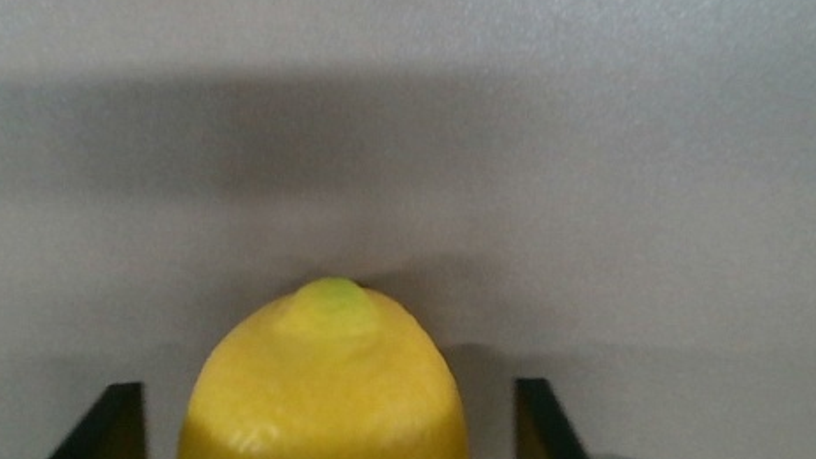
<question>Do you know how far the fingertips are from the lemon? No need to be exact.</question>
<answer>0.04 meters</answer>
